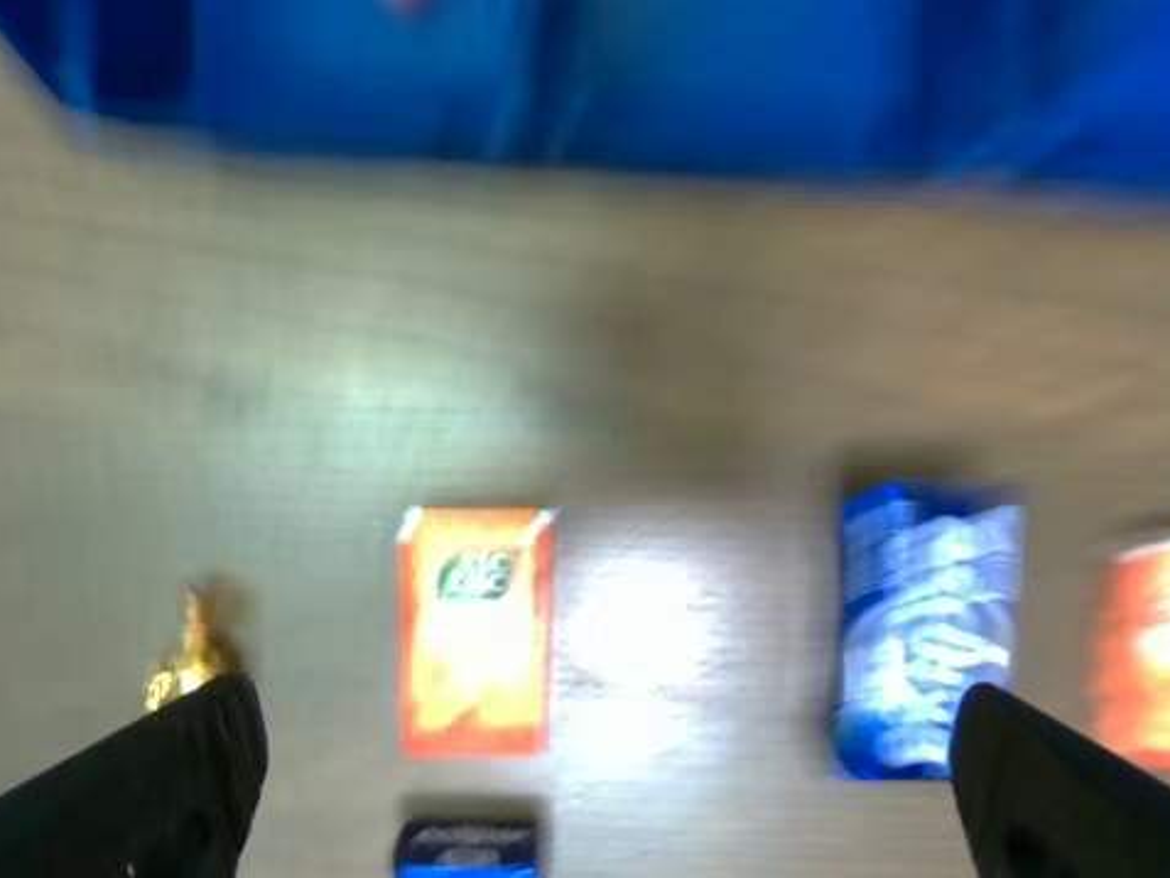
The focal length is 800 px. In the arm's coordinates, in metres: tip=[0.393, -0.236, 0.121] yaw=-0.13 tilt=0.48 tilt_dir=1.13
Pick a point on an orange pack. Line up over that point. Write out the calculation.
Orange pack: pixel (479, 624)
Going straight down, the gripper lands at: (550, 556)
Gap right in the image ≈ -0.020 m
Gap up in the image ≈ -0.019 m
Image right, in the arm's axes = (cos(yaw), sin(yaw)) = (cos(-0.13), sin(-0.13)) = (0.992, -0.130)
Image up, in the arm's axes = (-sin(yaw), cos(yaw)) = (0.130, 0.992)
Move = gap right × image right + gap up × image up = -0.020 × (0.992, -0.130) + (-0.019) × (0.130, 0.992) = (-0.022, -0.016) m
Goal = tip + move = (0.393, -0.236) + (-0.022, -0.016) = (0.371, -0.252) m
Length of the move = √((-0.022)² + (-0.016)²) = 0.027 m
Lined up before the move (within 0.02 m)? 0.027 ≥ 0.02, so no
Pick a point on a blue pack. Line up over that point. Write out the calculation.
Blue pack: pixel (928, 631)
Going straight down, the gripper lands at: (550, 556)
Gap right in the image ≈ 0.102 m
Gap up in the image ≈ -0.017 m
Image right, in the arm's axes = (cos(yaw), sin(yaw)) = (cos(-0.13), sin(-0.13)) = (0.992, -0.130)
Image up, in the arm's axes = (-sin(yaw), cos(yaw)) = (0.130, 0.992)
Move = gap right × image right + gap up × image up = 0.102 × (0.992, -0.130) + (-0.017) × (0.130, 0.992) = (0.099, -0.030) m
Goal = tip + move = (0.393, -0.236) + (0.099, -0.030) = (0.492, -0.266) m
Length of the move = √(0.099² + (-0.030)²) = 0.103 m
Lined up before the move (within 0.02 m)? 0.103 ≥ 0.02, so no
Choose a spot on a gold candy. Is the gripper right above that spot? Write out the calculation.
Gold candy: pixel (195, 656)
Going straight down, the gripper lands at: (550, 556)
Gap right in the image ≈ -0.099 m
Gap up in the image ≈ -0.028 m
Image right, in the arm's axes = (cos(yaw), sin(yaw)) = (cos(-0.13), sin(-0.13)) = (0.992, -0.130)
Image up, in the arm's axes = (-sin(yaw), cos(yaw)) = (0.130, 0.992)
Move = gap right × image right + gap up × image up = -0.099 × (0.992, -0.130) + (-0.028) × (0.130, 0.992) = (-0.102, -0.015) m
Goal = tip + move = (0.393, -0.236) + (-0.102, -0.015) = (0.291, -0.251) m
Length of the move = √((-0.102)² + (-0.015)²) = 0.103 m
Lined up (within 0.02 m)? 0.103 ≥ 0.02, so no
